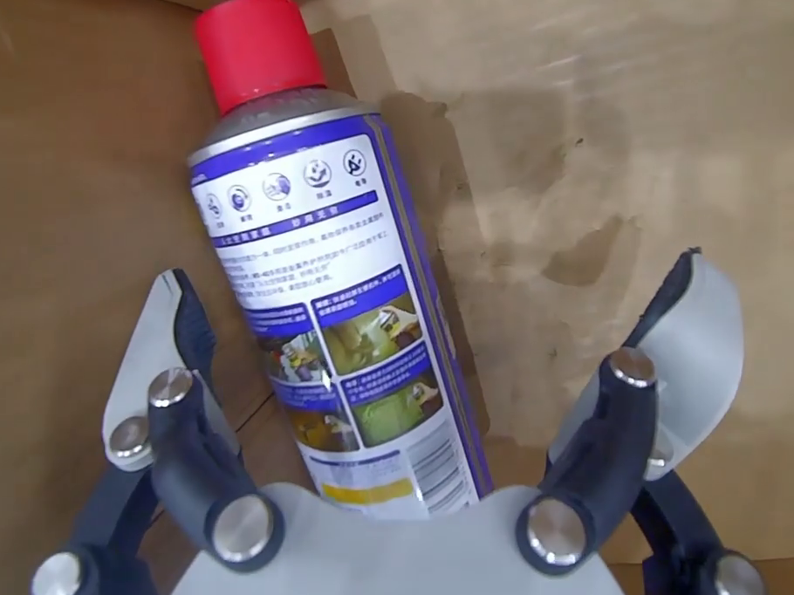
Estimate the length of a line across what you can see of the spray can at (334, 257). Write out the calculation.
Actual size ≈ 5.8 cm
Opposite edges: (233, 291), (421, 229)
Apparent size = √((421 - 233)² + (291 - 229)²) = 198 px
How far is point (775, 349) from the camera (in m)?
0.144
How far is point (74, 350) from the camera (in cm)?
9.3
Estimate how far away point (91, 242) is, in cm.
10.1
